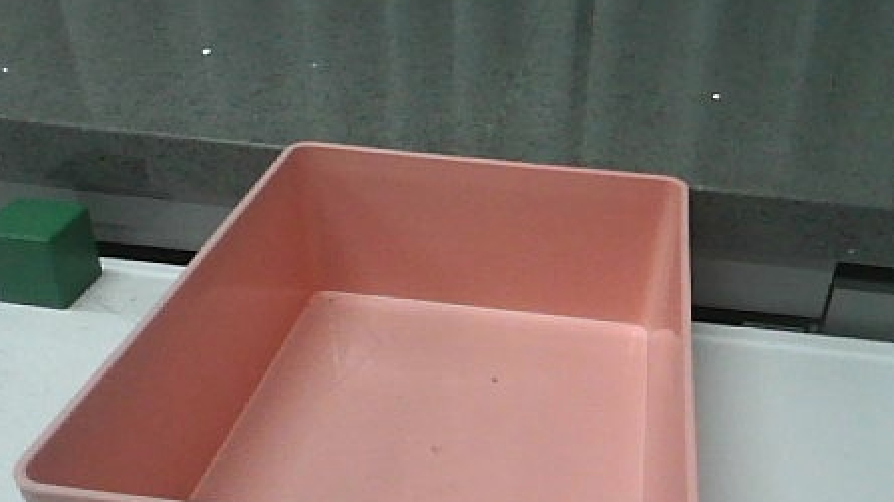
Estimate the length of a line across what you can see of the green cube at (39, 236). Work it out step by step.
Actual size ≈ 6.7 cm
Edge pixels: (39, 199), (39, 304)
Apparent size = 304 − 199 = 105 px
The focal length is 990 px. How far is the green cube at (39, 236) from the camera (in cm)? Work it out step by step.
Distance = focal length × actual size ÷ apparent size = 990 × 6.7 ÷ 105 = 63.2 cm
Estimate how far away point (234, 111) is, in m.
0.658
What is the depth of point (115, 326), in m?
0.608
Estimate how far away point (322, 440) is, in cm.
51.9
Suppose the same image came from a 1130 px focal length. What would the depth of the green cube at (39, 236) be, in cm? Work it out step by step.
Distance = focal length × actual size ÷ apparent size = 1130 × 6.7 ÷ 105 = 72.1 cm
